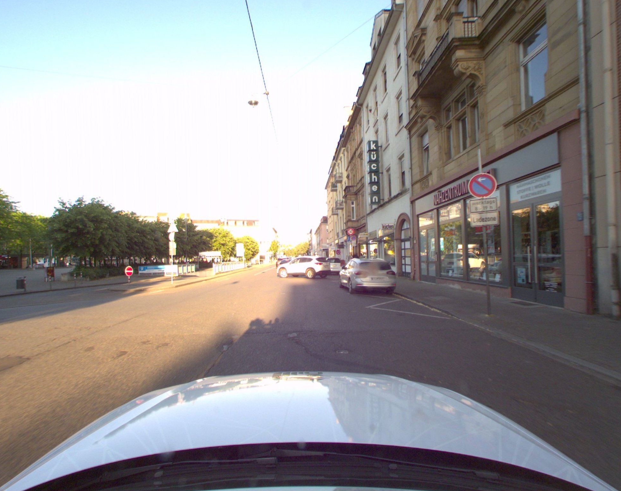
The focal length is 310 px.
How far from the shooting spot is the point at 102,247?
26266 millimetres

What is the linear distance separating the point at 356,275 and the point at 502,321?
5.84 m

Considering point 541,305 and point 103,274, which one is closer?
point 541,305

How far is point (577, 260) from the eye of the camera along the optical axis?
7.62 meters

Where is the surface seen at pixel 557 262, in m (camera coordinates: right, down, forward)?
(6.26, 0.44, 8.27)

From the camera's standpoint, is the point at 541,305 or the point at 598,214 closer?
the point at 598,214

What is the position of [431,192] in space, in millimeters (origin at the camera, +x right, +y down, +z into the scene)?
(5835, -2507, 15513)

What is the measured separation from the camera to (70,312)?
9282 millimetres

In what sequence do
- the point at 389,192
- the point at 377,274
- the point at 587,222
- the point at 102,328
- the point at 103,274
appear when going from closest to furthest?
the point at 102,328
the point at 587,222
the point at 377,274
the point at 389,192
the point at 103,274

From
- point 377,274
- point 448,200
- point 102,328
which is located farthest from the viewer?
point 448,200

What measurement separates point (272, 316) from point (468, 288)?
8.40m

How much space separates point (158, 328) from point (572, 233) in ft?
32.2

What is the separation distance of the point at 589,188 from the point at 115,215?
3635 centimetres

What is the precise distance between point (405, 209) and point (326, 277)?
25.8 feet

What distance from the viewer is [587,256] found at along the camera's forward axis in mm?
7273

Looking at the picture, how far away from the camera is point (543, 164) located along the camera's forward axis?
8562 millimetres

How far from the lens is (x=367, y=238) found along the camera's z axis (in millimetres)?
29618

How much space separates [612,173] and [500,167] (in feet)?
12.0

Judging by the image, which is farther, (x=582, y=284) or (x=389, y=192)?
(x=389, y=192)

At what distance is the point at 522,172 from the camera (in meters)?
9.31

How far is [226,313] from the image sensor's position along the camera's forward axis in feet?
27.0

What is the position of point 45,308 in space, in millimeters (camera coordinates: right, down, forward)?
(-9823, 2295, 10836)

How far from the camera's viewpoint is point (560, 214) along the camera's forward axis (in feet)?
26.7
